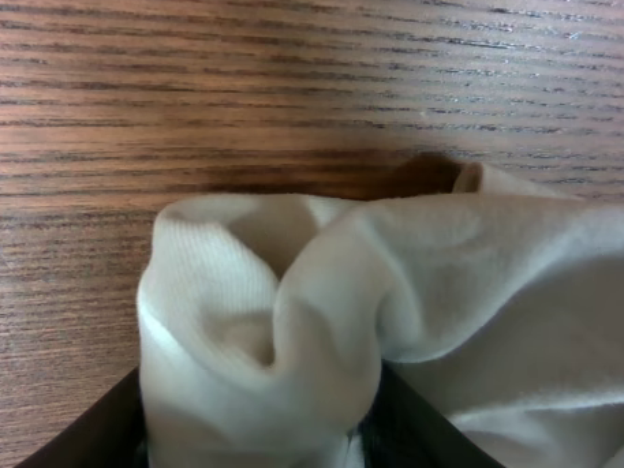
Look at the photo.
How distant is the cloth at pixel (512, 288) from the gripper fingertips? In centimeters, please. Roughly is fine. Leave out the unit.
5
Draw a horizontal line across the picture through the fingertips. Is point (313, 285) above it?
yes
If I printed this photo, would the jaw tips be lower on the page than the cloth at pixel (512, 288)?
yes
